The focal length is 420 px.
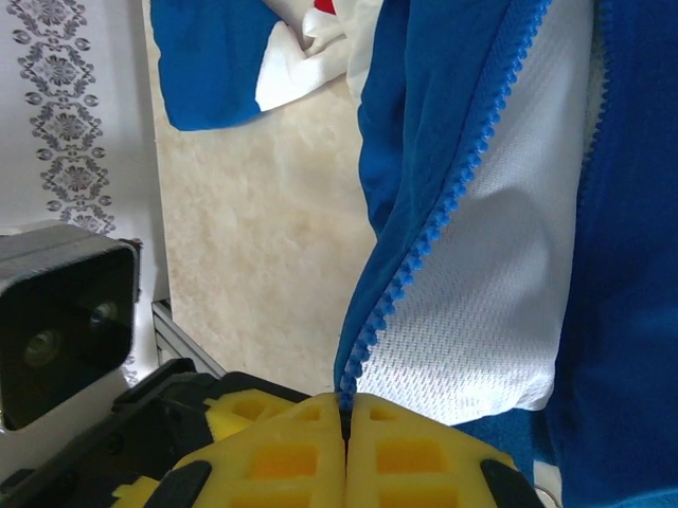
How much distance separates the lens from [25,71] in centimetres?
44.0

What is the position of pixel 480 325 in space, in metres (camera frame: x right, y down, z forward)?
(0.043, 0.020, 0.126)

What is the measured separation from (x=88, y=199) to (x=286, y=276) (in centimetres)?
34.1

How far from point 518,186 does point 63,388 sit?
15.3 centimetres

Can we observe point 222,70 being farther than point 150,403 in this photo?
Yes

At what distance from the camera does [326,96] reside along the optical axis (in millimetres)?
253

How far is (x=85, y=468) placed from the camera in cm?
12.1

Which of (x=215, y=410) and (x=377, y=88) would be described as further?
(x=377, y=88)

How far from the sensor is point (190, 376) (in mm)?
161

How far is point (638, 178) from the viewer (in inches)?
5.53

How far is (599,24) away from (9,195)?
55.7 centimetres

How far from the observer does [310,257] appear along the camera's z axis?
29.9cm

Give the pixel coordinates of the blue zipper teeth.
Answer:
(445, 222)

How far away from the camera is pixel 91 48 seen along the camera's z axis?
47.1 centimetres

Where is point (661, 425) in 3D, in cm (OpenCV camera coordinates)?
(10.3, 5.3, 13.1)

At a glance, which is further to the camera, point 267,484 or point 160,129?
point 160,129

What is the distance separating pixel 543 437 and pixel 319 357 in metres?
0.175

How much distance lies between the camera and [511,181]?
0.440 ft
